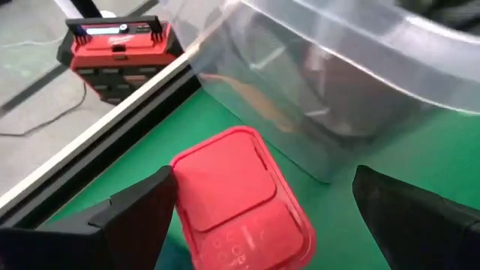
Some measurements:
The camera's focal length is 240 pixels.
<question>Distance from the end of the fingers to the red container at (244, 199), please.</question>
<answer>The fingertips are 1.3 cm from the red container at (244, 199).</answer>
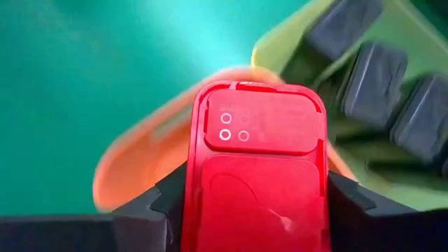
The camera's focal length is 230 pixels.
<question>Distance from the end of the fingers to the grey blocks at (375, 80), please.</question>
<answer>The fingertips are 10.8 cm from the grey blocks at (375, 80).</answer>
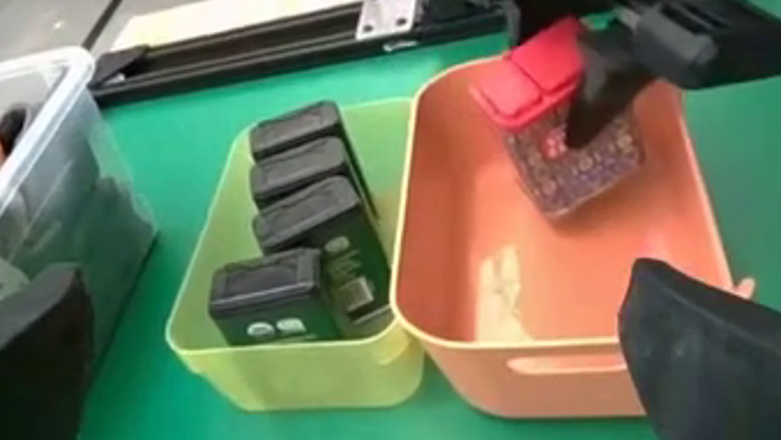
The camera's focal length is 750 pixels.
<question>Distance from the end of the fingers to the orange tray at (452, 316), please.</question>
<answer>The fingertips are 30.7 cm from the orange tray at (452, 316).</answer>
